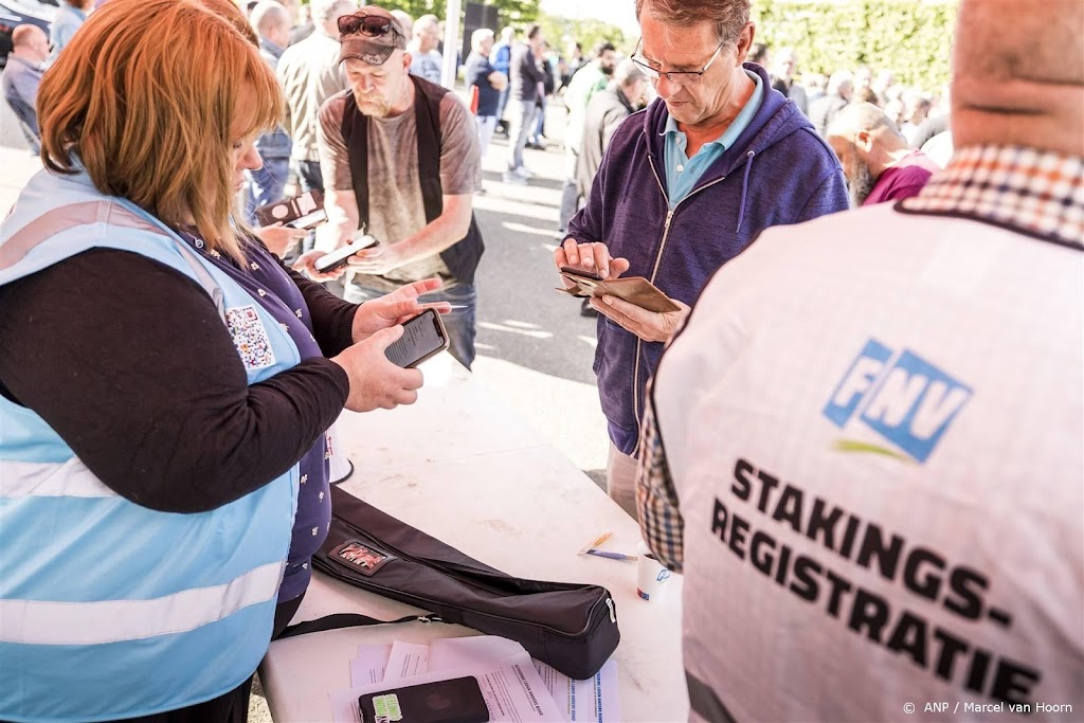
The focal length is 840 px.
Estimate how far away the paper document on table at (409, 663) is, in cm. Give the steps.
Edge pixels: (387, 661), (428, 660)
Physical span: about 6.8 cm
Span in the image = sqrt((428 - 387)^2 + (661 - 660)^2) = 41 px
Depth = focal length * physical span / span in the image = 840 * 6.8 / 41 = 139.3 cm
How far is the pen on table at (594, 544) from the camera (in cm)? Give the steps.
Edge pixels: (579, 555), (612, 532)
Physical span: about 8.5 cm
Span in the image = sqrt((612 - 579)^2 + (555 - 532)^2) = 40 px
Depth = focal length * physical span / span in the image = 840 * 8.5 / 40 = 178.5 cm
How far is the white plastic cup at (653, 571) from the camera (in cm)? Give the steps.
Edge pixels: (645, 543), (643, 599)
Physical span: about 10.5 cm
Span in the image = sqrt((645 - 643)^2 + (599 - 543)^2) = 56 px
Depth = focal length * physical span / span in the image = 840 * 10.5 / 56 = 157.5 cm
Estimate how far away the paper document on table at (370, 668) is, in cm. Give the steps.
Edge pixels: (366, 644), (366, 685)
Physical span: about 6.9 cm
Span in the image = 685 - 644 = 41 px
Depth = focal length * physical span / span in the image = 840 * 6.9 / 41 = 141.4 cm
